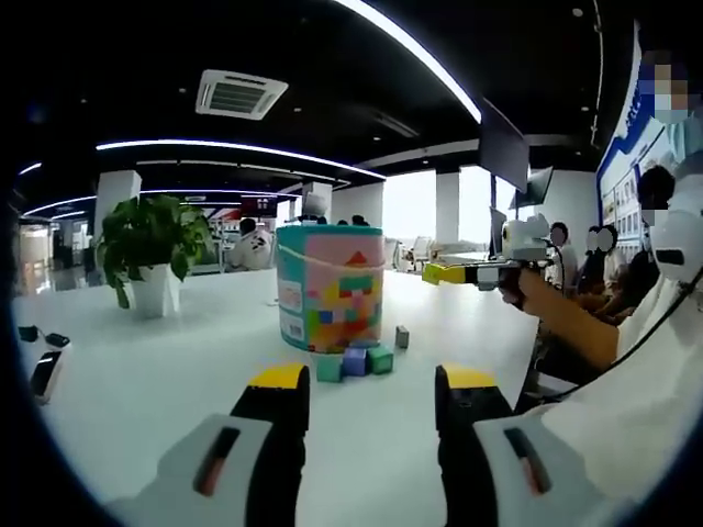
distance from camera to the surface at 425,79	213.0 cm
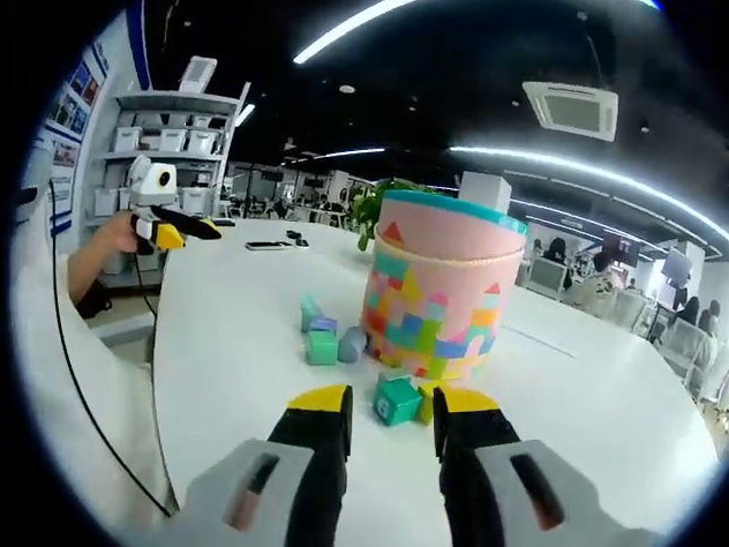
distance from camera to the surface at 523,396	22.6 cm
